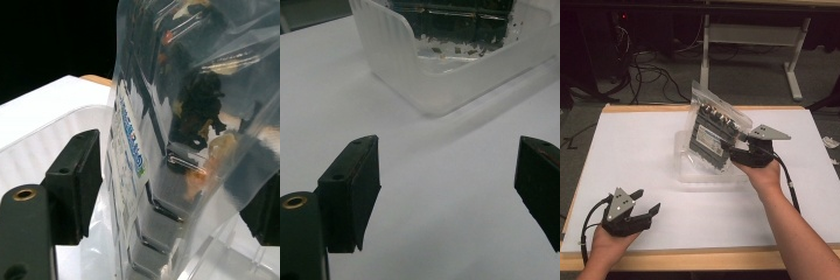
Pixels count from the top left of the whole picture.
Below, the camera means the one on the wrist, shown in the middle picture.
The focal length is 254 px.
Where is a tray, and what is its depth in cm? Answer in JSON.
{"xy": [410, 64], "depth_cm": 22.1}
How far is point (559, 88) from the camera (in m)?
0.282
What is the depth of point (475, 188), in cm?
19.1
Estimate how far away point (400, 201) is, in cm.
18.5
